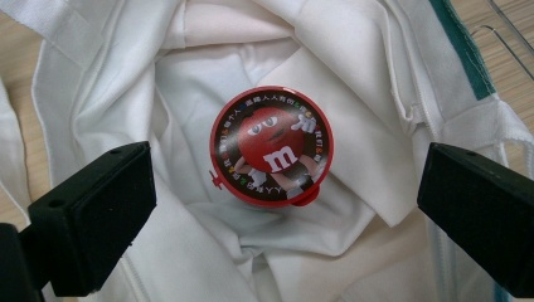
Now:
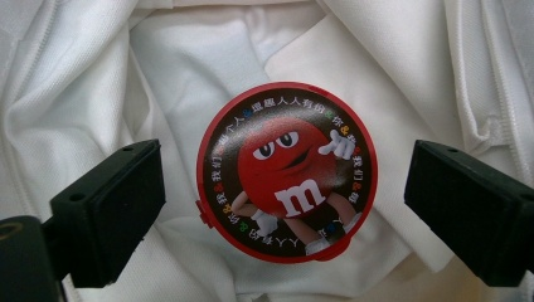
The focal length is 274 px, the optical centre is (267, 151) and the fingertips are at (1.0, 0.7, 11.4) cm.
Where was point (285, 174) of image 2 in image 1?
[270, 144]
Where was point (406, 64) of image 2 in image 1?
[359, 77]
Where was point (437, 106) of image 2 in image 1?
[385, 106]
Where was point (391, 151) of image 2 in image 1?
[356, 142]
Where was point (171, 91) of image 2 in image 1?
[185, 109]
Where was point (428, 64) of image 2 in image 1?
[375, 77]
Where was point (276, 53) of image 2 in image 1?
[264, 77]
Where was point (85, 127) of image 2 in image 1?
[124, 133]
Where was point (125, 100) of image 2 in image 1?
[152, 112]
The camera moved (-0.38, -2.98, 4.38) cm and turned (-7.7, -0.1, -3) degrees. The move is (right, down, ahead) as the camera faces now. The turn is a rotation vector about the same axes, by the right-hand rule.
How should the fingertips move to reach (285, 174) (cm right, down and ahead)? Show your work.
Same point in image 1: (270, 144)
Lens distortion: small
With the camera's turn undone = (270, 144) rotated by (7.7, 0.1, 3) degrees = (272, 107)
Disparity in y = 107 - 174 = -67 px
Pixels from centre = 107 - 151 = -44 px
Depth = (focal length * move down - pixels from centre * move ahead) / disparity = (274 * (-2.98) - (-44) * 4.38) / (-67) = (-816.52 - (-192.72)) / (-67) = -623.8 / (-67) = 9.3 cm
Right of the camera = (x - centre x) * depth / focal length = (285 - 267) * 9.3 / 274 = 0.6 cm
Down from the camera = (y - centre y) * depth / focal length = (174 - 151) * 9.3 / 274 = 0.8 cm
Offset = (right, down, depth) - fingertips = (0.6, 0.8, 9.3) - (1.0, 0.7, 11.4) = (-0.4, 0.1, -2.1) cm
Between the fingers? yes
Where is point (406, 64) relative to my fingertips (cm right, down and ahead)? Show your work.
Same point in image 1: (359, 77)
Lens distortion: small
With the camera's turn undone = (359, 77) rotated by (7.7, 0.1, 3) degrees = (369, 41)
Disparity in x = 369 - 406 = -37 px
Pixels from centre = 369 - 267 = 102 px
Depth = (focal length * move right - pixels from centre * move ahead) / disparity = (274 * (-0.38) - 102 * 4.38) / (-37) = (-104.12 - 446.76) / (-37) = -550.88 / (-37) = 14.9 cm
Right of the camera = (x - centre x) * depth / focal length = (406 - 267) * 14.9 / 274 = 7.6 cm
Down from the camera = (y - centre y) * depth / focal length = (64 - 151) * 14.9 / 274 = -4.7 cm
Offset = (right, down, depth) - fingertips = (7.6, -4.7, 14.9) - (1.0, 0.7, 11.4) = (6.6, -5.4, 3.5) cm
Between the fingers? no
